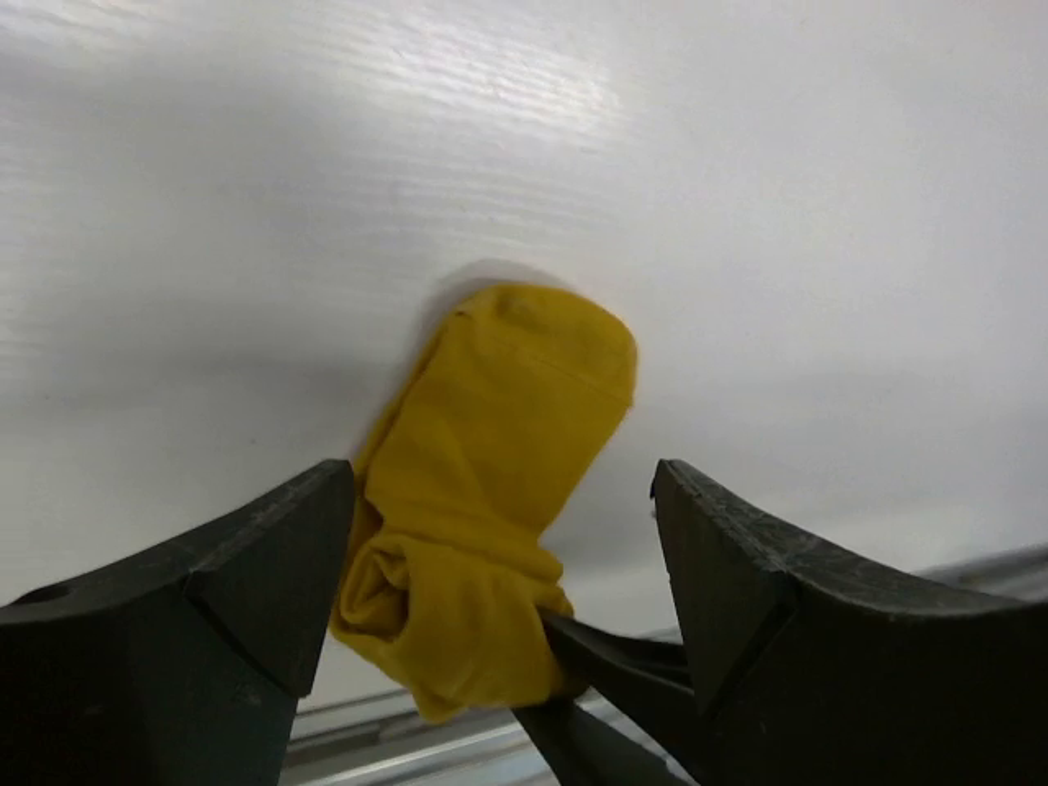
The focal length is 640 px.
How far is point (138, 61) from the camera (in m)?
0.140
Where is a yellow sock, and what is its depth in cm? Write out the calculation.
Pixel: (518, 392)
Endpoints: (424, 715), (527, 286)
Span in the image = √((527 − 424)² + (715 − 286)²) = 441 px
Actual span ≈ 13.0 cm
Distance from the camera = focal length × actual span / span in the image = 640 × 13.0 / 441 = 18.9 cm
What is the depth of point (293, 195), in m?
0.166
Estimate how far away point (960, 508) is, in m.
0.441
